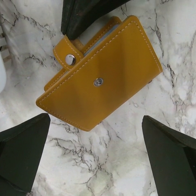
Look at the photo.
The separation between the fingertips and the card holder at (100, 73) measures 2 in.
